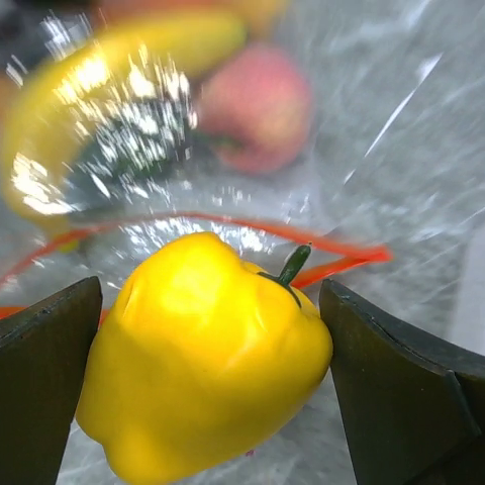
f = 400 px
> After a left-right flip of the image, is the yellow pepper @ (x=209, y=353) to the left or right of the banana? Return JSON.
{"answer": "left"}
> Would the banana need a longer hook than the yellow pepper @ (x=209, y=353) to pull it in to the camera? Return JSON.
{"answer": "yes"}
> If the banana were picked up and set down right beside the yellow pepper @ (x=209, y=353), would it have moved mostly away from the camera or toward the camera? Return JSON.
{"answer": "toward the camera"}
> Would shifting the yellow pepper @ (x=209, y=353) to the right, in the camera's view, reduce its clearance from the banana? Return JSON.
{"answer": "no"}
